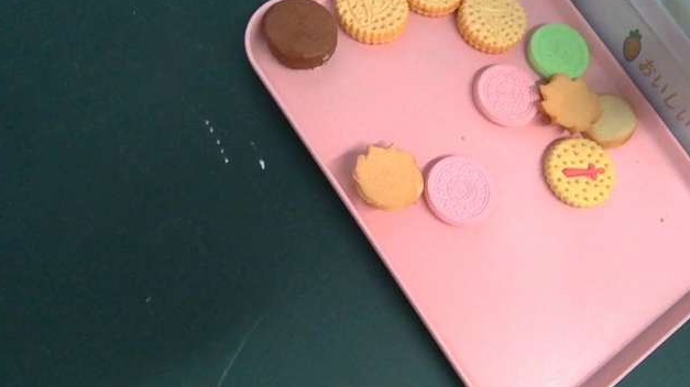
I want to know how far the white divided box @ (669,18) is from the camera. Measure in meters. It's roughly 0.294 meters from the lens.
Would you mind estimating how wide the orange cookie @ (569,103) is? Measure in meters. Around 0.039 meters, I'd say.
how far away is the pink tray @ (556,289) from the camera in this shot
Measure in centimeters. It's about 29.4 centimeters away.
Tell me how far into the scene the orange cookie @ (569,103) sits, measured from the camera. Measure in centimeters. It's roughly 31.1 centimeters from the lens.
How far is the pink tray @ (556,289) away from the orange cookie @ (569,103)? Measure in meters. Around 0.122 meters, point to point.
